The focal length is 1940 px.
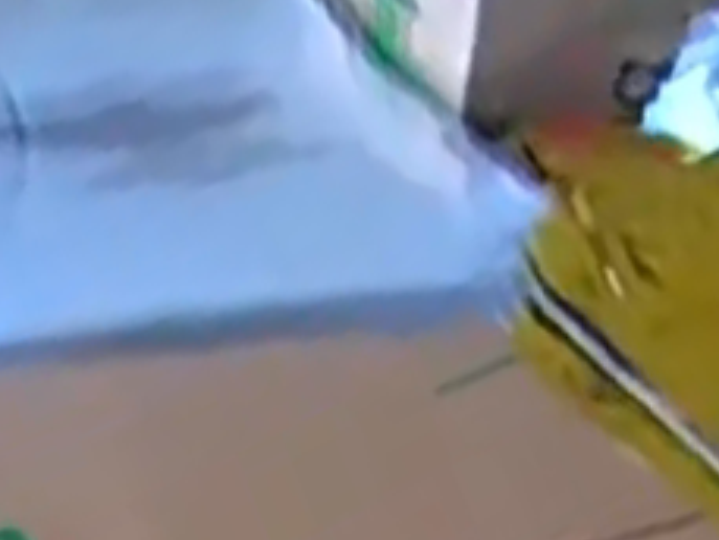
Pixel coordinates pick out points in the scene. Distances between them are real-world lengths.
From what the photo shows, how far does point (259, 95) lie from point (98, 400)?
222 millimetres

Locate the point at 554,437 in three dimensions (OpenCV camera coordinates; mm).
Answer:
(59, 52, 605)

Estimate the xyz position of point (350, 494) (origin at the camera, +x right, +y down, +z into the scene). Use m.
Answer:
(-0.003, 0.066, 0.567)

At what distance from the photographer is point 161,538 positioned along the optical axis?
53.8 cm

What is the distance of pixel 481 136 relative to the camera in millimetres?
752

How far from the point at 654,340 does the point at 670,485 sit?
73mm

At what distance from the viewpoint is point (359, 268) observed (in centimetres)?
66.8

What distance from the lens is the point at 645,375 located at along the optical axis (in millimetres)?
633

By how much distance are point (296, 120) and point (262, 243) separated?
0.326 ft

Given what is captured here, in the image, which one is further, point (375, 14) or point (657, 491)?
point (375, 14)

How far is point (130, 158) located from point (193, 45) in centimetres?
9.4

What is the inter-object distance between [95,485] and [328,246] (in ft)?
0.524

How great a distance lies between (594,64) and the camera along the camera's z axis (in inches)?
30.31

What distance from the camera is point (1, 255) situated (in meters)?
0.654

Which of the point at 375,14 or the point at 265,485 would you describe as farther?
the point at 375,14

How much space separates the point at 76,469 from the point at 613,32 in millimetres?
315

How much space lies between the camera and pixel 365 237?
0.689 metres

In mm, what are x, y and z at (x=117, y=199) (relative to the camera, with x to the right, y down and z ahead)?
(-88, -26, 701)

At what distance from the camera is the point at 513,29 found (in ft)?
2.470

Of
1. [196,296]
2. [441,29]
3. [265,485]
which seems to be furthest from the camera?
[441,29]

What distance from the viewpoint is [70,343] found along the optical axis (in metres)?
0.613

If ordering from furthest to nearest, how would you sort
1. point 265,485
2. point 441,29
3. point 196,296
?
point 441,29 → point 196,296 → point 265,485
